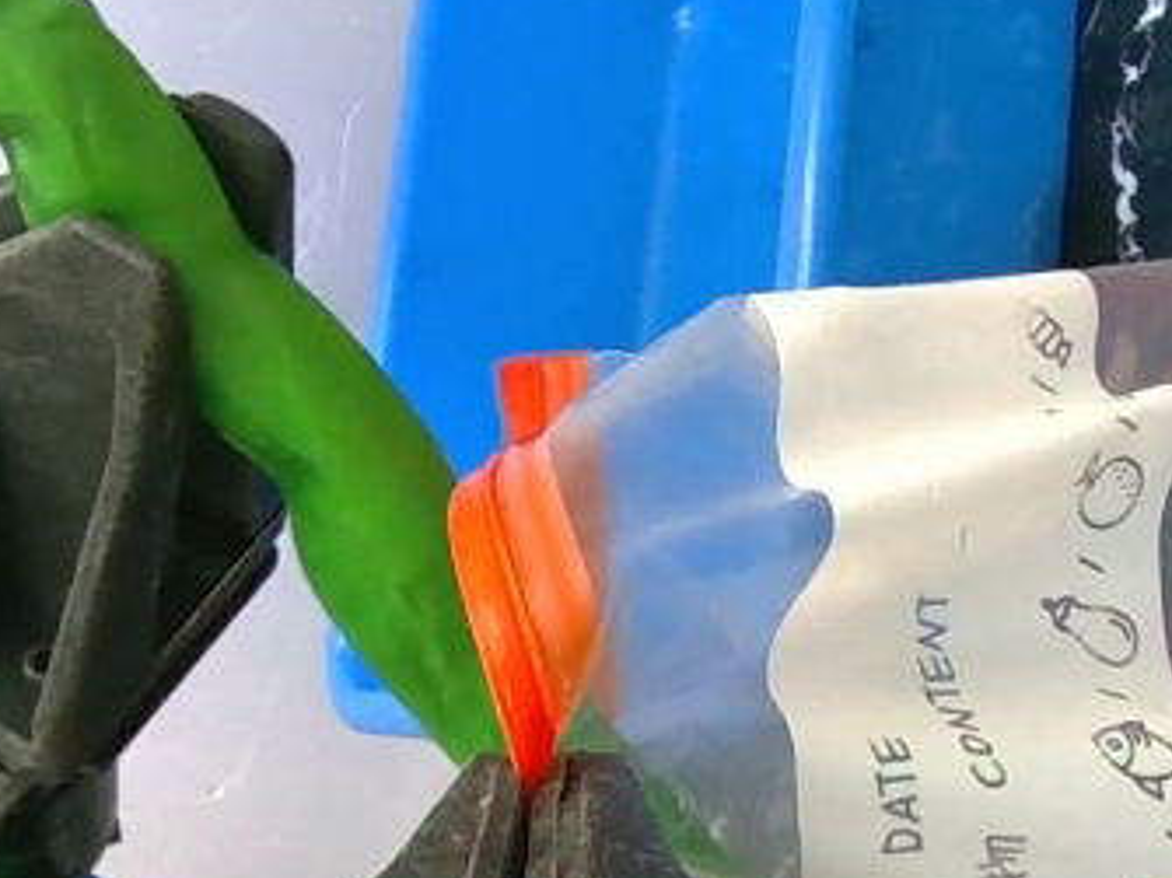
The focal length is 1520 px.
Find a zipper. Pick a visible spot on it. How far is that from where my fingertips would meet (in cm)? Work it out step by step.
Where the fingertips would meet: at (533, 785), depth ≈ 14.9 cm
Zipper: at (526, 578), depth ≈ 14.2 cm
Ahead = object depth - fingertip depth = 14.2 - 14.9 = -0.7 cm
Right of the fingertips ≈ 0.0 cm
Down from the fingertips ≈ -2.0 cm
Straight-line distance = sqrt(ahead^2 + right^2 + down^2) = sqrt((-0.7)^2 + 0.0^2 + (-2.0)^2) = 2.1 cm
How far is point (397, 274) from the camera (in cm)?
63.9
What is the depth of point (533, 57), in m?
0.673
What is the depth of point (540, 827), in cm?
13.1
